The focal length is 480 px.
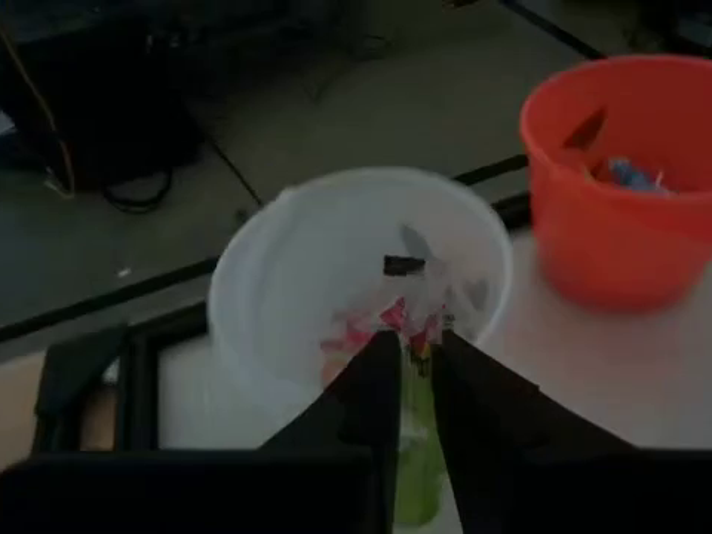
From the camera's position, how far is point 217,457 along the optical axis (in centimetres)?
3.5

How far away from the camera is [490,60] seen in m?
2.297

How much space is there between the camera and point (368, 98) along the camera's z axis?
225.7 cm

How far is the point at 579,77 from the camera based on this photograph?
0.314 metres

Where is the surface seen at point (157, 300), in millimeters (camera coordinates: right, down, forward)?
(-662, 112, 1629)

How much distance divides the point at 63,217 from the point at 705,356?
232.7 centimetres

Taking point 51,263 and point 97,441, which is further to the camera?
point 51,263

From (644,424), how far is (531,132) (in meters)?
0.186

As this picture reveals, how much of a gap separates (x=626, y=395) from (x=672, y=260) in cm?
8.5

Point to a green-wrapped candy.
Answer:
(414, 435)

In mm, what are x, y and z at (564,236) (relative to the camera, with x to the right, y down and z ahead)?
(125, -18, 283)

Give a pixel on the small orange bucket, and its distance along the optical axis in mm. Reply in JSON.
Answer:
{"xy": [660, 165], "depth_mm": 333}

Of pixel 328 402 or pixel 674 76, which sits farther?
pixel 674 76

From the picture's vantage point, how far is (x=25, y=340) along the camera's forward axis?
1.629 metres

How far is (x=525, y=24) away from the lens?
248.1cm

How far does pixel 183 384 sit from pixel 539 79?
218.4cm

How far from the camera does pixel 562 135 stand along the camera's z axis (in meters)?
0.337

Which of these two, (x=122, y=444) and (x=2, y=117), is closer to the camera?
(x=122, y=444)

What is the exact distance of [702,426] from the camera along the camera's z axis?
25.9 cm
